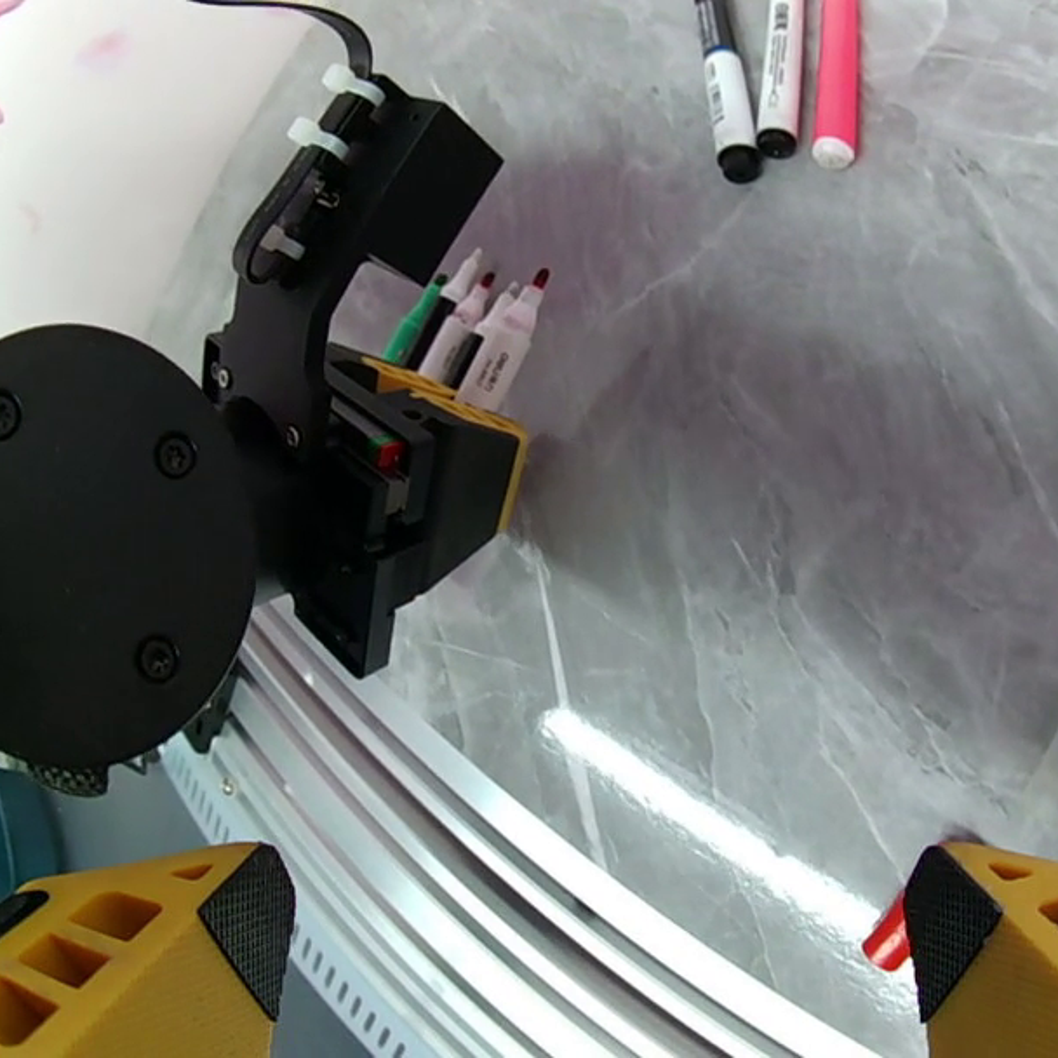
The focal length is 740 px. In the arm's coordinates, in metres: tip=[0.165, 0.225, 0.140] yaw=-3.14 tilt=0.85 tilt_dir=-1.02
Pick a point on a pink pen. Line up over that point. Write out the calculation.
Pink pen: pixel (839, 56)
Spot straight below the gripper: (837, 779)
Error right in the picture ≈ 0.037 m
Error up in the picture ≈ 0.253 m
Picture right, in the arm's axes = (cos(yaw), sin(yaw)) = (cos(-3.14), sin(-3.14)) = (-1.000, -0.002)
Picture up, in the arm's axes = (-sin(yaw), cos(yaw)) = (0.002, -1.000)
Move = error right * picture right + error up * picture up = 0.037 * (-1.000, -0.002) + 0.253 * (0.002, -1.000) = (-0.036, -0.253) m
New position = tip + move = (0.165, 0.225) + (-0.036, -0.253) = (0.129, -0.028) m
Distance to move = sqrt((-0.036)^2 + (-0.253)^2) = 0.256 m
Lined up before the move (within 0.02 m)? 0.256 >= 0.02, so no
